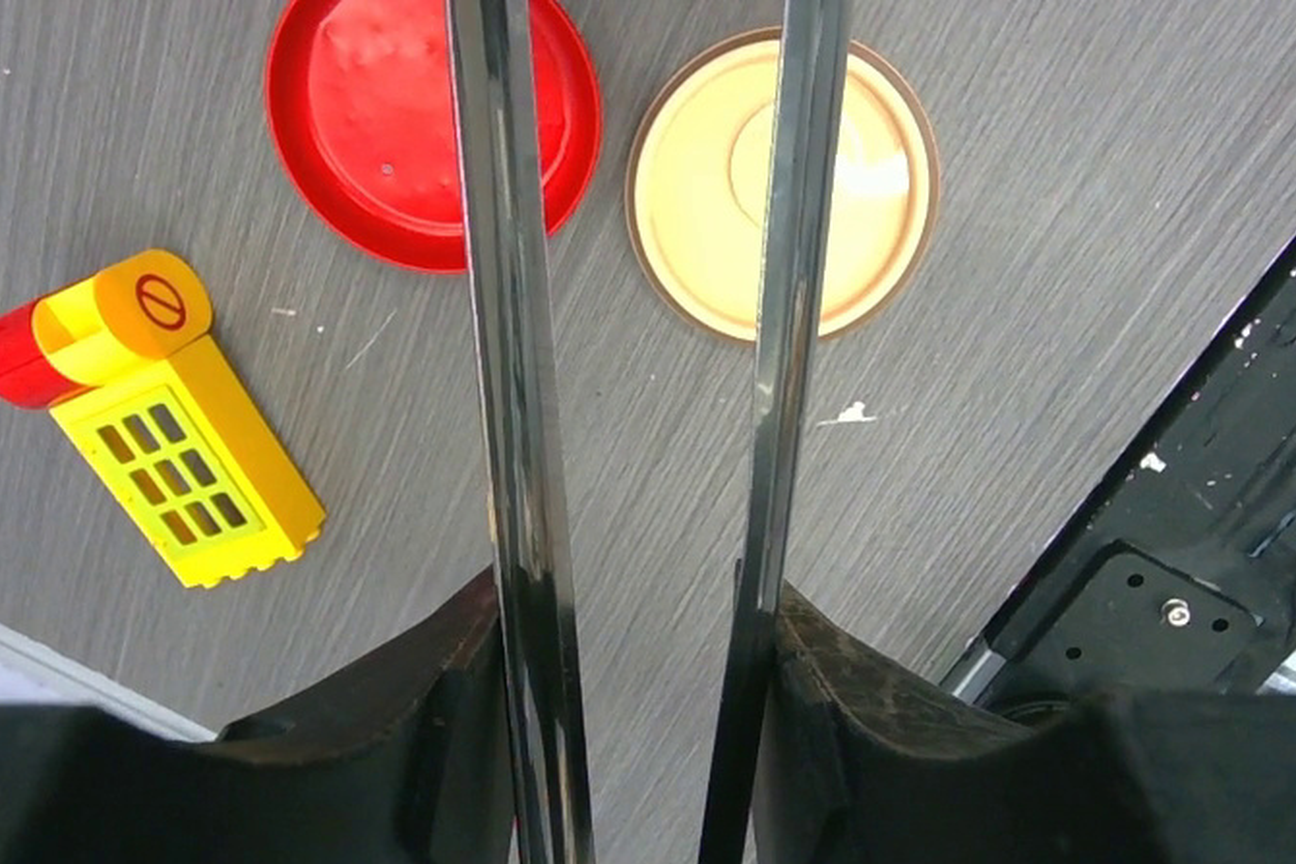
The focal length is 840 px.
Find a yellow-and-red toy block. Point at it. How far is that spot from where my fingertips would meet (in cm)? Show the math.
Where the fingertips would meet: at (631, 569), depth: about 14.9 cm
Yellow-and-red toy block: at (101, 356), depth: about 31.6 cm
Forward = object depth - fingertip depth = 31.6 - 14.9 = 16.7 cm
Right of the fingertips: about -20.5 cm
Down from the fingertips: about -6.1 cm
Distance = sqrt(forward^2 + right^2 + down^2) = sqrt(16.7^2 + (-20.5)^2 + (-6.1)^2) = 27.1 cm
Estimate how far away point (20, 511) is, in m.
0.421
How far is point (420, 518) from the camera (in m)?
0.387
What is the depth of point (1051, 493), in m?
0.338
